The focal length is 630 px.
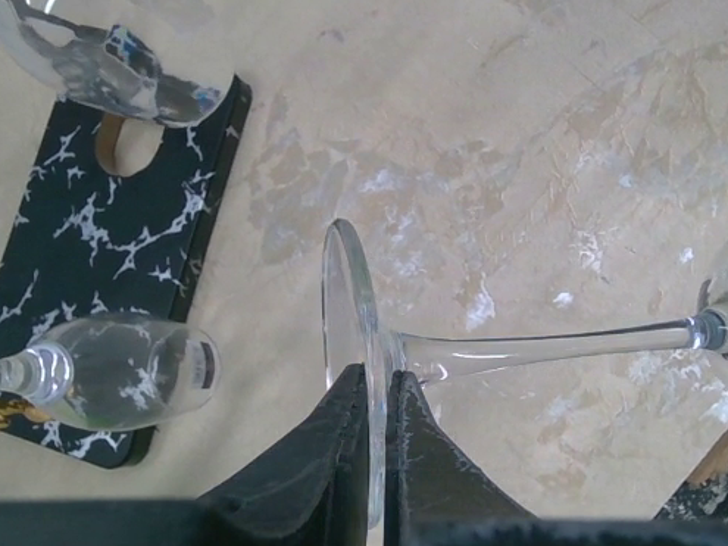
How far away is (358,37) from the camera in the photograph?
41.8 centimetres

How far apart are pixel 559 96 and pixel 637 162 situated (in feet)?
0.202

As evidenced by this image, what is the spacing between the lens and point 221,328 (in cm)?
41.0

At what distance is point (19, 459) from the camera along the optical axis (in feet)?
1.434

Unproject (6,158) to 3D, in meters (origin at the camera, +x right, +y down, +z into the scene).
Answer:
(-0.263, -0.085, 0.489)

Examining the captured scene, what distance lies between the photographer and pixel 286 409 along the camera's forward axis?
0.387 metres

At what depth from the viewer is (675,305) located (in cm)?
33.1

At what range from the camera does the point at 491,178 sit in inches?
14.73

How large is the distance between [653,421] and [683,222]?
0.362 feet

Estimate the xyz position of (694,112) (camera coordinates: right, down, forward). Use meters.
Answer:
(0.189, -0.092, 0.345)

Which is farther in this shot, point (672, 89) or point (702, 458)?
point (672, 89)

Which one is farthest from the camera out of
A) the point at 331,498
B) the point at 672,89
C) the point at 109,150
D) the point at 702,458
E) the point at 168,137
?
the point at 109,150

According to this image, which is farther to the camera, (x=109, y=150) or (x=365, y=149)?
(x=109, y=150)

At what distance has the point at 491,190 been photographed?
0.373m

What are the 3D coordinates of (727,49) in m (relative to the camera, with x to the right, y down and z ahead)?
(0.210, -0.129, 0.346)

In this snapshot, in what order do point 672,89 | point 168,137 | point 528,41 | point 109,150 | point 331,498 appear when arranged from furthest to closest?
1. point 109,150
2. point 168,137
3. point 528,41
4. point 672,89
5. point 331,498

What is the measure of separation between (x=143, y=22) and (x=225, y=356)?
210 millimetres

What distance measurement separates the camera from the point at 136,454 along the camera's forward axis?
1.323 ft

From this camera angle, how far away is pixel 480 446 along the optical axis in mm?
349

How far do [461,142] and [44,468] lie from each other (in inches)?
13.51

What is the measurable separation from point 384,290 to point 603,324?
12.8cm

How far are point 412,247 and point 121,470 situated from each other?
23.3 cm

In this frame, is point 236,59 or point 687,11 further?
point 236,59
